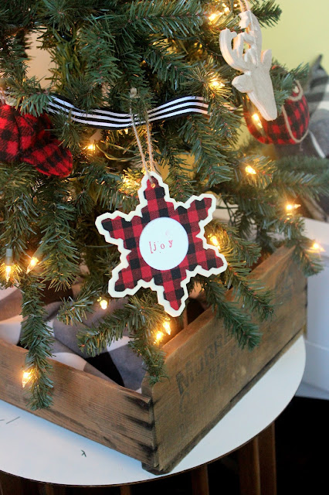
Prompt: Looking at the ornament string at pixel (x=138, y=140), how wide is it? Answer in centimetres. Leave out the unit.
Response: 1.3

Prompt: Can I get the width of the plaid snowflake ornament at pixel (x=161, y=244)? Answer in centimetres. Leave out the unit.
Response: 11.6

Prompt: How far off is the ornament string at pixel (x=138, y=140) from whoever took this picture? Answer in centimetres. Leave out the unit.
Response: 74.4

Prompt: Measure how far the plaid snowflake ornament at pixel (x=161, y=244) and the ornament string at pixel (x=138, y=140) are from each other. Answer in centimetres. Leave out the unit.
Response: 9.4

